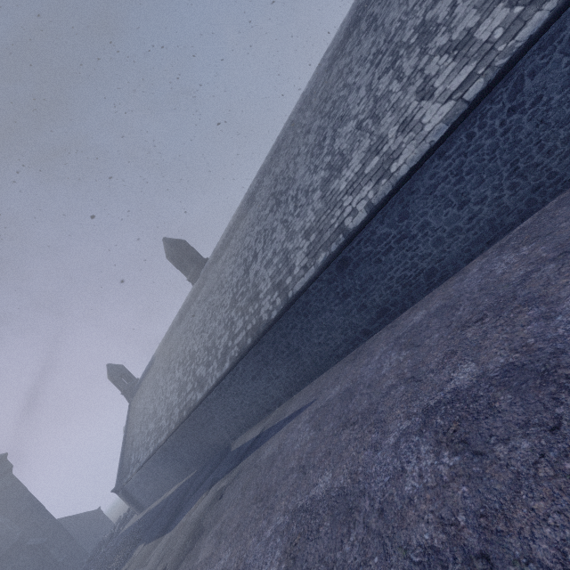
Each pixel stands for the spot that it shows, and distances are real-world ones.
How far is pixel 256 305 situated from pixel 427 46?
10026mm

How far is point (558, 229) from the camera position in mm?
5414

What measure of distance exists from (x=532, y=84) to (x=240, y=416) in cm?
1568

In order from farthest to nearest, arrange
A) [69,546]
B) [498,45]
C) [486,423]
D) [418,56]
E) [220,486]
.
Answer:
[69,546] → [220,486] → [418,56] → [498,45] → [486,423]

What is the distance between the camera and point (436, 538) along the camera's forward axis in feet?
9.85

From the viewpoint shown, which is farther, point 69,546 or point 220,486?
point 69,546

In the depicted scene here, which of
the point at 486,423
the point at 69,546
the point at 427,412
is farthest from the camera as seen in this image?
the point at 69,546

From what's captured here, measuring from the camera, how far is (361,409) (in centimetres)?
647

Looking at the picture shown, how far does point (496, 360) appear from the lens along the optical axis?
4203 mm

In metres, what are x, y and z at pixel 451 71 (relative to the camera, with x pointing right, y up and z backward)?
(4.03, 5.15, -6.88)

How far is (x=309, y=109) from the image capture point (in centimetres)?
1277

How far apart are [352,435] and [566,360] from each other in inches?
155

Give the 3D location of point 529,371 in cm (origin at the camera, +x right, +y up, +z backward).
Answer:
(309, -110, -360)

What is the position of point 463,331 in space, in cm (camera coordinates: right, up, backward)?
(342, -89, -545)

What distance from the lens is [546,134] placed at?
6.11m

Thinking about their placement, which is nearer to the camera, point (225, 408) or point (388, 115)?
point (388, 115)

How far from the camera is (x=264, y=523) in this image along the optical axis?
20.3 feet

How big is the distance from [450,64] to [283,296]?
8.03m

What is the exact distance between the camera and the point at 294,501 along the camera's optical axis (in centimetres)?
584

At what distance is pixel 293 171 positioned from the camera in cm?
1253

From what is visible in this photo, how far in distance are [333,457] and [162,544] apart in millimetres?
10913

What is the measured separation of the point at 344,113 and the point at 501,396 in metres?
10.0

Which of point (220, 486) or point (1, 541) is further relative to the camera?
point (1, 541)
